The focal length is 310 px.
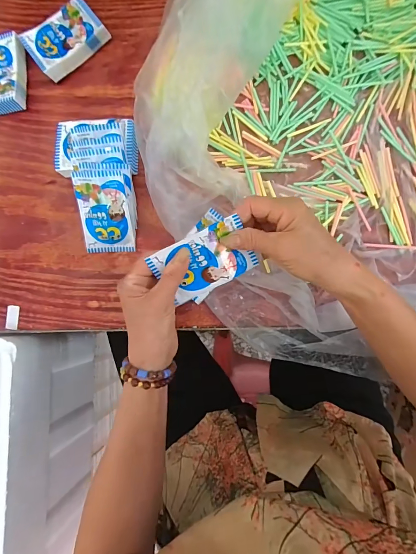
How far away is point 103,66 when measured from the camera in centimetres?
44.7

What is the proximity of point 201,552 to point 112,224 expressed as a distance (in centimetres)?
35.0

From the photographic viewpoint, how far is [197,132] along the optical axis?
325 mm

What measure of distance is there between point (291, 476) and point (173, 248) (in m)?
0.29

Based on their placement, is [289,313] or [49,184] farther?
[49,184]

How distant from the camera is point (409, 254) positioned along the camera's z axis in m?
0.37

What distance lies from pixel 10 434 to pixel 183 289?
0.29m

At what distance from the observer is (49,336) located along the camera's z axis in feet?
1.57

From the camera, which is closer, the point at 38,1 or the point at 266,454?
the point at 266,454

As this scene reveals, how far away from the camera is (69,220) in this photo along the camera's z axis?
43.2 centimetres

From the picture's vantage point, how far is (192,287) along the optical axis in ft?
1.10

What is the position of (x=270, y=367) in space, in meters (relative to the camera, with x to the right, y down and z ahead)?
(0.114, 0.165, 0.565)

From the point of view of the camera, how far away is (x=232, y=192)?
376mm

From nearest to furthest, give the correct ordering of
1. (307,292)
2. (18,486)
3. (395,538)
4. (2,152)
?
(395,538), (307,292), (18,486), (2,152)

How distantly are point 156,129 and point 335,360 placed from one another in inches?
13.14

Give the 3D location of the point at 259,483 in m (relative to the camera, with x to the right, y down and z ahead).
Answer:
(0.058, 0.233, 0.350)

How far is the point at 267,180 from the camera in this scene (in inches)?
15.81

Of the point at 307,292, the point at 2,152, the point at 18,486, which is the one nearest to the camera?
the point at 307,292

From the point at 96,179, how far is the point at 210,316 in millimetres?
220

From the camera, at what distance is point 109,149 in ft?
1.26

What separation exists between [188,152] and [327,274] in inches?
7.69

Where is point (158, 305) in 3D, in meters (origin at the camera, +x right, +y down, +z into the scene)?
(-0.048, 0.027, 0.299)

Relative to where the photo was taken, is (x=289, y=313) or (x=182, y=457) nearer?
(x=289, y=313)
